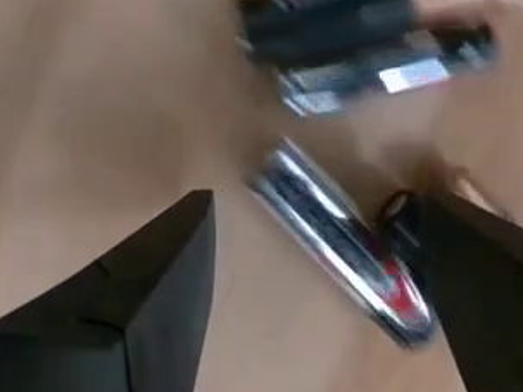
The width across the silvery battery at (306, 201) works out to 1.2 centimetres.
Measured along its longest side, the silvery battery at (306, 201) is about 5.1 centimetres.
